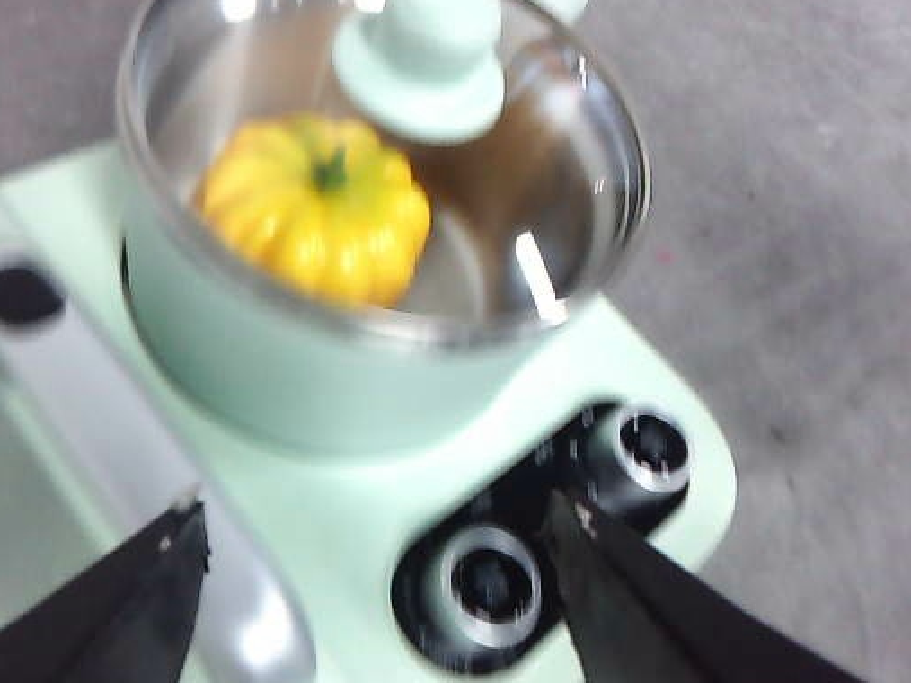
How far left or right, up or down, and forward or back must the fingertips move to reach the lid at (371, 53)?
0.4 centimetres left / 6.2 centimetres up / 12.6 centimetres forward
